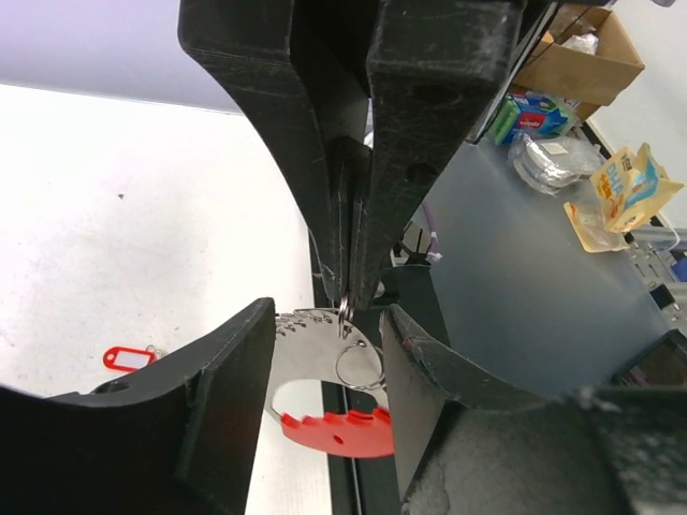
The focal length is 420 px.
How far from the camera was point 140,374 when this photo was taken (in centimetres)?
8.3

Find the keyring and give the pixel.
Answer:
[322,354]

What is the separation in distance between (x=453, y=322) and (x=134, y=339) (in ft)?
1.189

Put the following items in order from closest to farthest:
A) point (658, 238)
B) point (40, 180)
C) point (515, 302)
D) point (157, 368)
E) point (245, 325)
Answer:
point (157, 368), point (245, 325), point (40, 180), point (515, 302), point (658, 238)

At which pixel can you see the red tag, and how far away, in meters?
(129, 356), 0.402 meters

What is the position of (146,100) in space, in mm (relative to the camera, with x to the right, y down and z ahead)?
(-312, -260, 671)

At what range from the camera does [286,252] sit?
0.525 metres

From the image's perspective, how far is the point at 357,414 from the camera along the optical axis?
0.228 metres

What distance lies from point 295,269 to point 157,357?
183 millimetres

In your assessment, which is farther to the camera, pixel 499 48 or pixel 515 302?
pixel 515 302

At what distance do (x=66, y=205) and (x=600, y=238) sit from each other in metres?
0.757

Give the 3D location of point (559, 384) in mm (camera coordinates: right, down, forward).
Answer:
(268, 150, 513)

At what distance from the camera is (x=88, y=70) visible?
624 mm

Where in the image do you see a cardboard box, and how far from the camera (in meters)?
(585,59), 0.755 meters

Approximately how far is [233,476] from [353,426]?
0.138 m

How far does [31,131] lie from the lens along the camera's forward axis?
535 mm

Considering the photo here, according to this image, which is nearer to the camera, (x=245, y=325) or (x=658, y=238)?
(x=245, y=325)

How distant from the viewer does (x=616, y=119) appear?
2322 millimetres

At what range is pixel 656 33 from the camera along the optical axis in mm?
2073

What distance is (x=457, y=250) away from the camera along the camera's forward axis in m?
0.603
